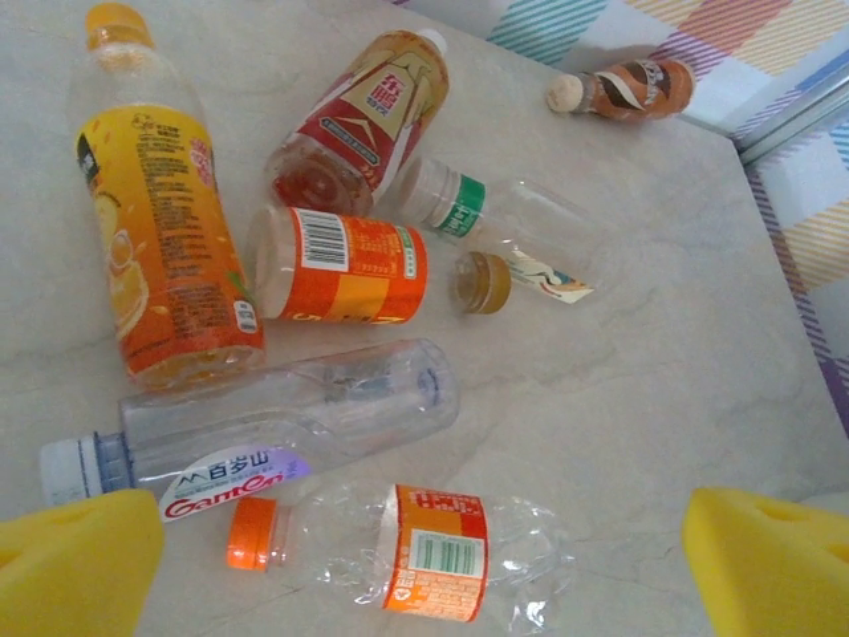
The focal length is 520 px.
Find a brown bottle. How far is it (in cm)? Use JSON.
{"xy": [624, 90], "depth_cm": 49.6}
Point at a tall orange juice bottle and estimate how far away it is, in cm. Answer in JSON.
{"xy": [159, 239], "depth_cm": 22.1}
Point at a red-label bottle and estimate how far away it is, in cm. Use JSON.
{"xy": [365, 120], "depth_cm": 29.1}
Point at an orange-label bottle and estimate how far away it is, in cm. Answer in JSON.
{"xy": [345, 266], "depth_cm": 25.8}
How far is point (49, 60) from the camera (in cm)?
29.0
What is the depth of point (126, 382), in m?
0.248
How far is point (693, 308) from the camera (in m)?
0.487
